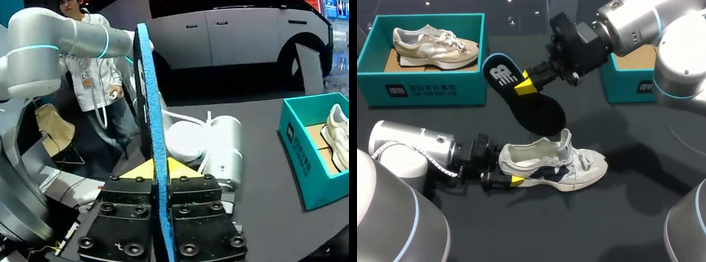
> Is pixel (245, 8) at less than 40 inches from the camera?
No
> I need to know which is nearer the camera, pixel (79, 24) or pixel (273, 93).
Pixel (79, 24)
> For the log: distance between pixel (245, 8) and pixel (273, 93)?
51.7 inches
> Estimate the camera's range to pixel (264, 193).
17.1 inches
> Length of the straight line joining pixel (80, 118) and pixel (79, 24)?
112.8 inches
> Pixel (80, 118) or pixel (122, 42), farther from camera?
Pixel (80, 118)
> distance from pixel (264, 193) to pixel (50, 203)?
36.5 inches
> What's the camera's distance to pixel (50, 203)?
26.7 inches
